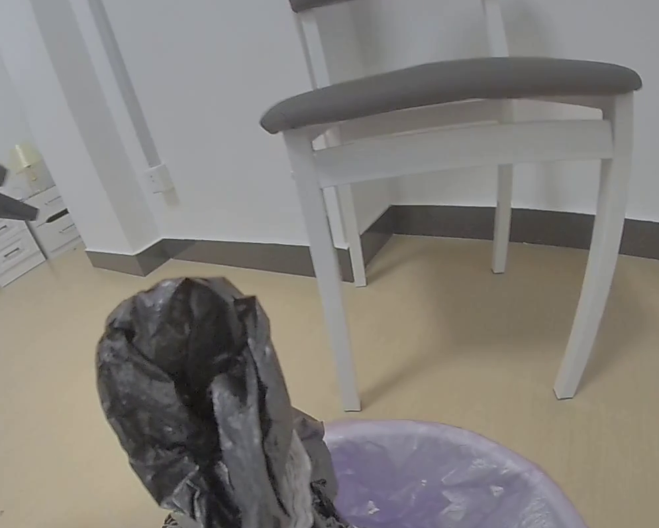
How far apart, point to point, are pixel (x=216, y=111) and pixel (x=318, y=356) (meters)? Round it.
0.64 m
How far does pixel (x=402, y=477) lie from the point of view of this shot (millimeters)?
209 mm
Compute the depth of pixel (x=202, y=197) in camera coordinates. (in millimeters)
989 mm
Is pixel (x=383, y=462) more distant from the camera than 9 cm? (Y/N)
Y
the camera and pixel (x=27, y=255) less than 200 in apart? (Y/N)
Y
